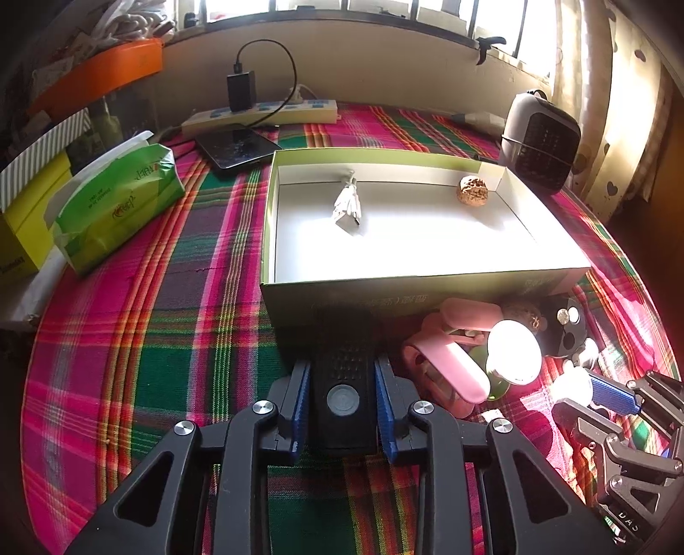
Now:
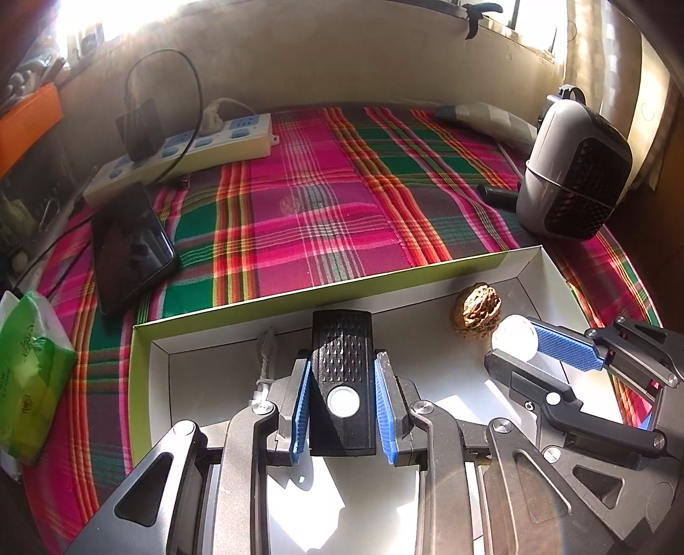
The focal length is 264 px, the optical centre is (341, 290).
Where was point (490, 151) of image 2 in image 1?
[489, 144]
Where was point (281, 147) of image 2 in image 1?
[343, 121]
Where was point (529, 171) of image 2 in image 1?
[503, 139]
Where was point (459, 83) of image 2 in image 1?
[471, 98]
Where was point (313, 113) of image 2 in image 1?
[362, 108]
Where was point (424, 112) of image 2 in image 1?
[442, 117]
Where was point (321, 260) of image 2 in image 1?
hidden
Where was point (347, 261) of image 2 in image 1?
hidden
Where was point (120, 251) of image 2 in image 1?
[233, 148]
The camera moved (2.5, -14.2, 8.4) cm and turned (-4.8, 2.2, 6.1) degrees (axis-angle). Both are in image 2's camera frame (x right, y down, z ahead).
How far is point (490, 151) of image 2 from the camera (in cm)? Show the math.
Match in image 1: (489, 144)
Lens distortion: too large to triangulate
Estimated depth ≈ 28.4 cm
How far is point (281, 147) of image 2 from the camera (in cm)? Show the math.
Match in image 1: (343, 121)
Lens distortion: too large to triangulate
Estimated depth ≈ 25.2 cm
